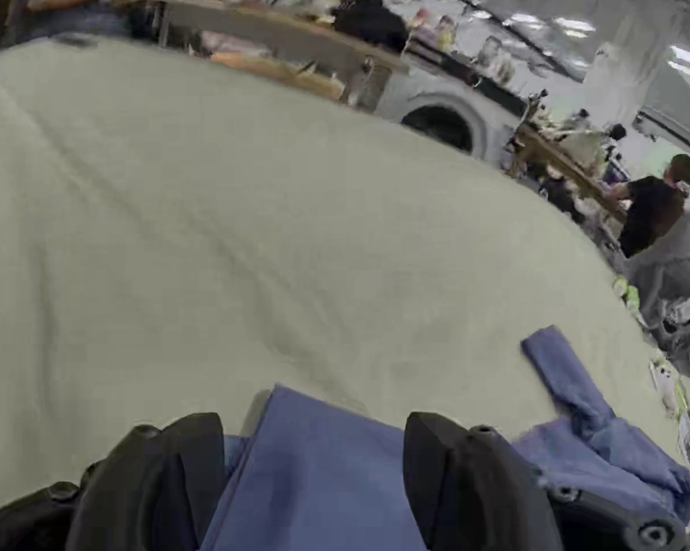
Checking: how far is the spot at pixel (73, 262) from my camera right now?

It's about 0.175 meters away.

Given the spot at pixel (48, 259) and the spot at pixel (588, 151), return the one closer to the camera.

the spot at pixel (48, 259)

What's the distance to the spot at pixel (71, 325) from the camera position?

I'd say 0.149 meters.

Tell me the distance from the viewpoint to the spot at pixel (397, 134).

Depth: 0.793 meters.

Find the depth of the spot at pixel (144, 92).

Around 0.405 meters.

Estimate how far from the lens the spot at pixel (155, 142) is.

Maybe 0.316 meters.

